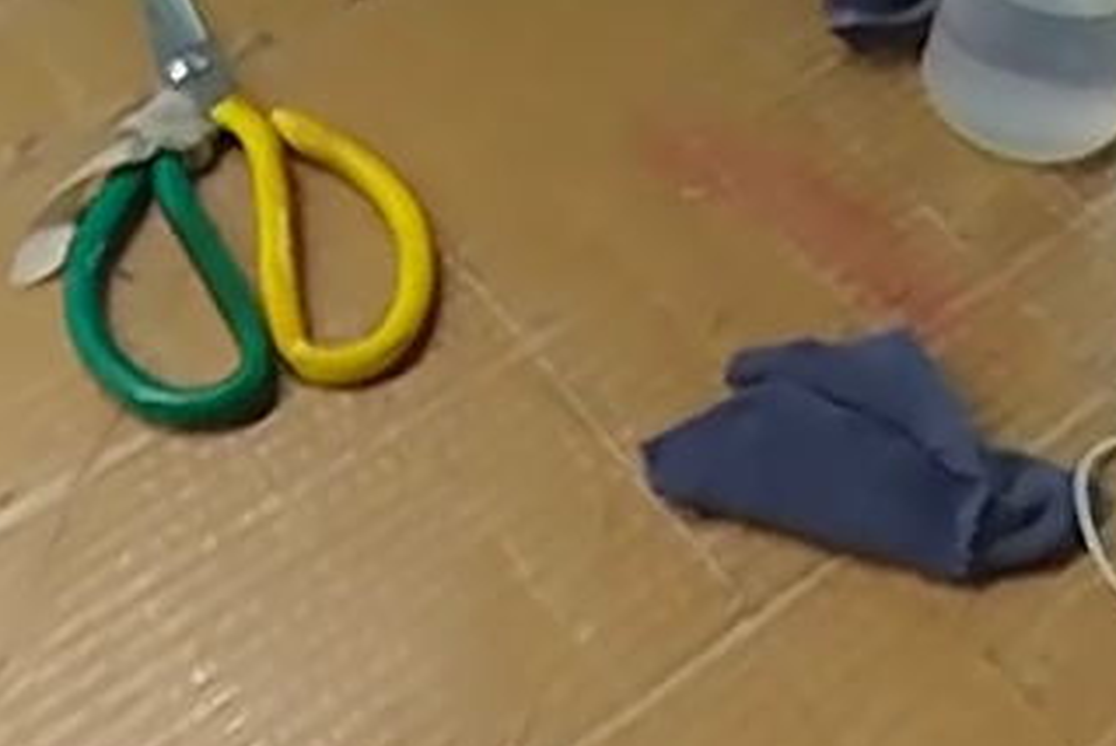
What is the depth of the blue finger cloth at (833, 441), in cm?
52.4
